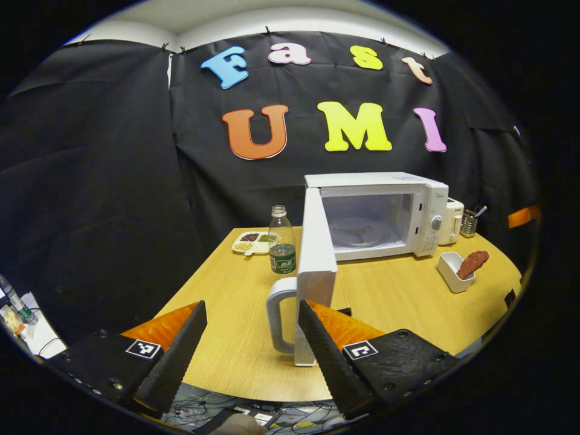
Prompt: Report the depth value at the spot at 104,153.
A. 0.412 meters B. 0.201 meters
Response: A

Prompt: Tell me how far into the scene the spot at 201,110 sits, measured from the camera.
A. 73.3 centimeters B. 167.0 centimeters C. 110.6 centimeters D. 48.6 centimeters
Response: A

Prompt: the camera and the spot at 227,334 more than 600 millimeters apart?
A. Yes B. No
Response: B

